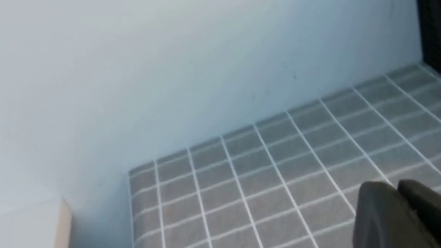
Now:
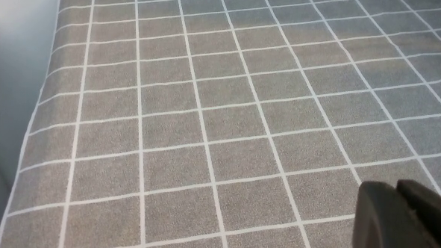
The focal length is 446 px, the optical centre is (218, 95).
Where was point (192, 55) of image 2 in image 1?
[255, 222]
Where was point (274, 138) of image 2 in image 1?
out of view
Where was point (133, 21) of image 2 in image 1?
[196, 194]
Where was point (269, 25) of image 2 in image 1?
[316, 171]
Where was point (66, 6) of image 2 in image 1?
[136, 190]
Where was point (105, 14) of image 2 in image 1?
[170, 191]
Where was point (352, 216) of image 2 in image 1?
out of view
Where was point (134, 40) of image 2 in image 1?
[201, 216]
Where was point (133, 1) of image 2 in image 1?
[191, 172]
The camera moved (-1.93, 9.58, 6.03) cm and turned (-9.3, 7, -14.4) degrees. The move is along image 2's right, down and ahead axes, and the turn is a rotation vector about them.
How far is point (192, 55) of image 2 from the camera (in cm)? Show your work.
In image 1: (255, 222)
Lens distortion: small
With the camera's turn undone = (255, 222) rotated by (9.3, -7, 14.4) degrees = (178, 146)
Shift in y = 146 - 55 = 91 px
Pixels from centre = 146 - 95 = 51 px
Depth = (focal length · move down - pixels from centre · move ahead) / shift = (446 · 9.58 - 51 · 6.03) / 91 = (4272.68 - 307.53) / 91 = 3965.15 / 91 = 43.6 cm
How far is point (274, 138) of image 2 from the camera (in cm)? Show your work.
In image 1: out of view, so can't triangulate
Estimated depth ≈ 34.9 cm
